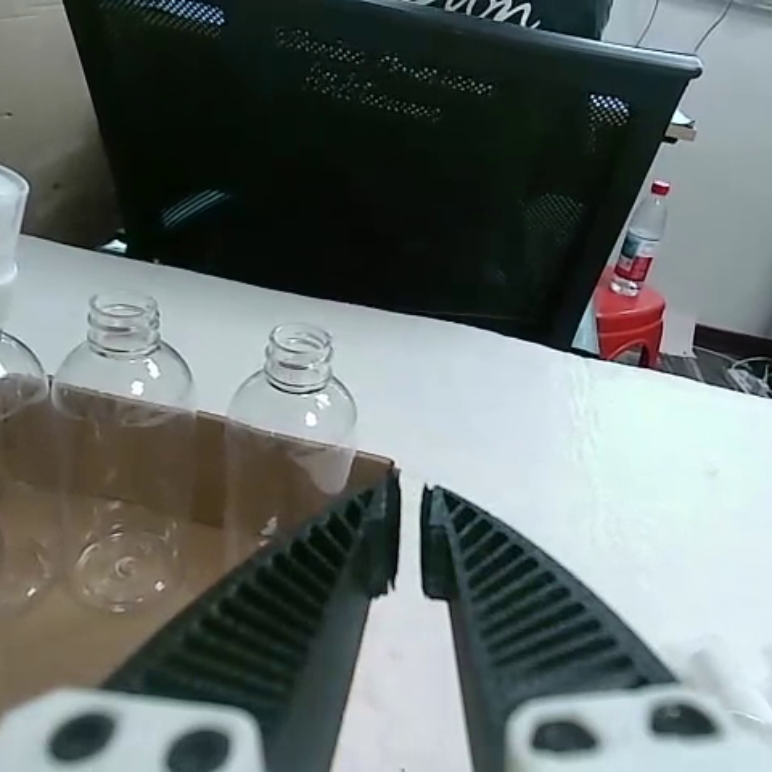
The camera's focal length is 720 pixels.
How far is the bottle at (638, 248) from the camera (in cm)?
129.6
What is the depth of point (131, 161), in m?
0.59
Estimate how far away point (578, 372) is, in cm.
44.3
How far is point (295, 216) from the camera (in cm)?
59.4
